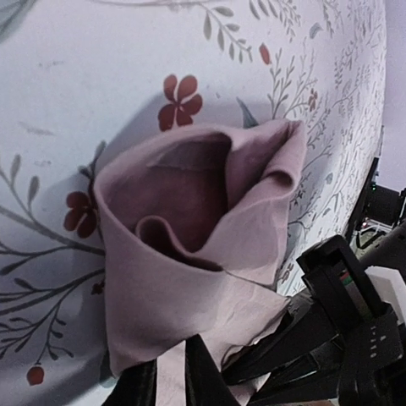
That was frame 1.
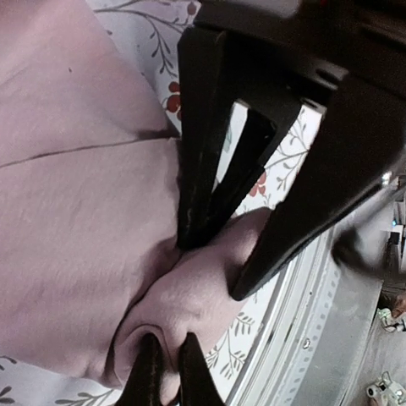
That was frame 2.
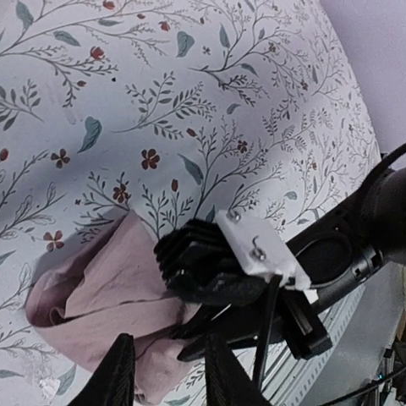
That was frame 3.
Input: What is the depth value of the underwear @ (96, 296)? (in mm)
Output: Around 178 mm.
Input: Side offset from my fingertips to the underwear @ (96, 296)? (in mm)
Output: 49 mm to the left.
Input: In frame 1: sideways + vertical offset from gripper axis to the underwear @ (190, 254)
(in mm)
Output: 6 mm to the right / 37 mm up.
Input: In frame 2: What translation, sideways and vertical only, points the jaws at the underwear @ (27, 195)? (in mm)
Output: 38 mm to the left / 58 mm up.
